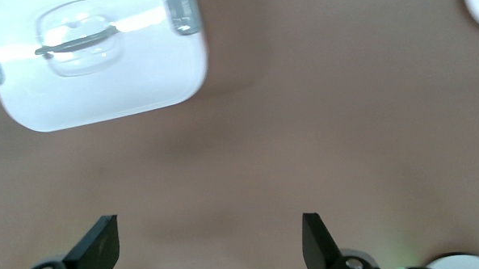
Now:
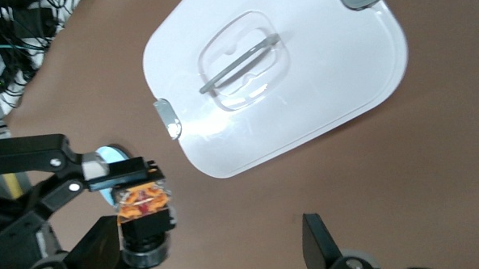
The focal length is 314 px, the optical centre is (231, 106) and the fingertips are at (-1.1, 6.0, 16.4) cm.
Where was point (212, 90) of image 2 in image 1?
[47, 53]
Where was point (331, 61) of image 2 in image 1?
[154, 63]
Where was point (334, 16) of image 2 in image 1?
[163, 32]
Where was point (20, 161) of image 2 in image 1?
out of view
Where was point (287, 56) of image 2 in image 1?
[122, 48]
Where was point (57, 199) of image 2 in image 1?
out of view
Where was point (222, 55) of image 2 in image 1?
[63, 25]
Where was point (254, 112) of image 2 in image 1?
[83, 82]
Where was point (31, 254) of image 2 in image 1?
out of view
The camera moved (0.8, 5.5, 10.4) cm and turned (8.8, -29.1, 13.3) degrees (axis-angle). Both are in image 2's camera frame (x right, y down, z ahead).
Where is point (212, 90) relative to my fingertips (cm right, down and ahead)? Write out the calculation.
Same point in image 1: (47, 53)
Lens distortion: small
Without the rotation = (47, 53) rotated by (-8.8, 29.1, -13.3) degrees = (223, 126)
Shift in y = 126 - 90 = 36 px
Pixels from centre = 126 - 106 = 20 px
Depth = (focal length * move down - pixels from centre * move ahead) / shift = (314 * 5.5 - 20 * 10.4) / 36 = (1727 - 208) / 36 = 1519 / 36 = 42.2 cm
Right of the camera = (x - centre x) * depth / focal length = (212 - 231) * 42.2 / 314 = -2.6 cm
Down from the camera = (y - centre y) * depth / focal length = (90 - 106) * 42.2 / 314 = -2.2 cm
Offset = (right, down, depth) - fingertips = (-2.6, -2.2, 42.2) - (-1.1, 6.0, 16.4) = (-1.5, -8.2, 25.8) cm
Between the fingers? no
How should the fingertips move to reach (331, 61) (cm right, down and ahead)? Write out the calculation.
Same point in image 1: (154, 63)
Lens distortion: small
Without the rotation = (154, 63) rotated by (-8.8, 29.1, -13.3) degrees = (314, 112)
Shift in y = 112 - 61 = 51 px
Pixels from centre = 112 - 106 = 6 px
Depth = (focal length * move down - pixels from centre * move ahead) / shift = (314 * 5.5 - 6 * 10.4) / 51 = (1727 - 62.4) / 51 = 1664.6 / 51 = 32.6 cm
Right of the camera = (x - centre x) * depth / focal length = (331 - 231) * 32.6 / 314 = 10.4 cm
Down from the camera = (y - centre y) * depth / focal length = (61 - 106) * 32.6 / 314 = -4.7 cm
Offset = (right, down, depth) - fingertips = (10.4, -4.7, 32.6) - (-1.1, 6.0, 16.4) = (11.5, -10.7, 16.2) cm
Between the fingers? no
